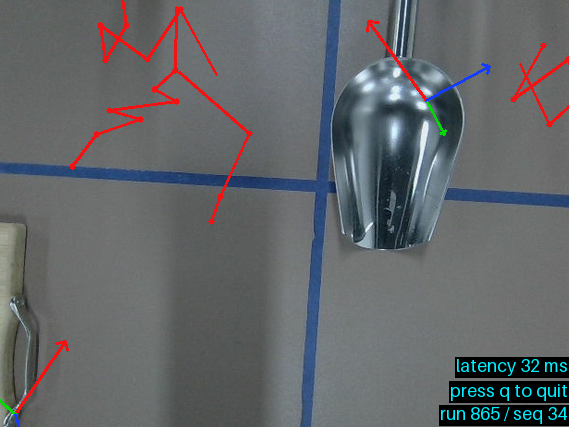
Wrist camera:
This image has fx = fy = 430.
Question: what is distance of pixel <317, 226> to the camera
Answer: 36cm.

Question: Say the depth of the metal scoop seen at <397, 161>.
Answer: 33cm.

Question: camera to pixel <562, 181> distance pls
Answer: 35cm.

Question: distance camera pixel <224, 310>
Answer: 37cm.

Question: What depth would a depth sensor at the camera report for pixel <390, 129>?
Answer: 33cm.

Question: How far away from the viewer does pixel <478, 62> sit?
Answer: 35cm.

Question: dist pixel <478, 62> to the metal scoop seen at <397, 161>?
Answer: 11cm.

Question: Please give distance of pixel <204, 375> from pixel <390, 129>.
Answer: 26cm.

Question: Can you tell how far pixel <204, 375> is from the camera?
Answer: 37cm.

